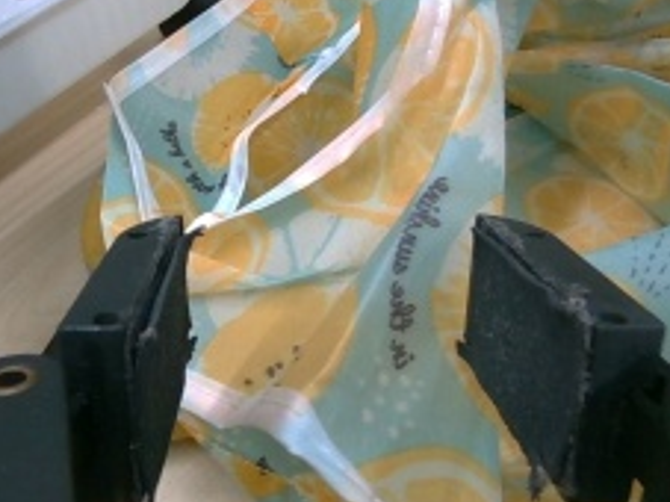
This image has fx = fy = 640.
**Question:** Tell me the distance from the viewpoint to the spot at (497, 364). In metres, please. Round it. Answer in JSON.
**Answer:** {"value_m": 0.10}

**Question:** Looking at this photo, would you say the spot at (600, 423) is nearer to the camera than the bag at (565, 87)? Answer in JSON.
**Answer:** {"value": true}

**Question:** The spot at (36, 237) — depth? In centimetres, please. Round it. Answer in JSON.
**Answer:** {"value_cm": 24}

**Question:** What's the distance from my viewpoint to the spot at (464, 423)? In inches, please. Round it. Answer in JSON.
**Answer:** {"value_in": 5}

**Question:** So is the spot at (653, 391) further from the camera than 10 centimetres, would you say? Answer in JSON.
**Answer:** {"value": false}

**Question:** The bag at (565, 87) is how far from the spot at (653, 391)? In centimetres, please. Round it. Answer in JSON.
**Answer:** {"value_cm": 18}

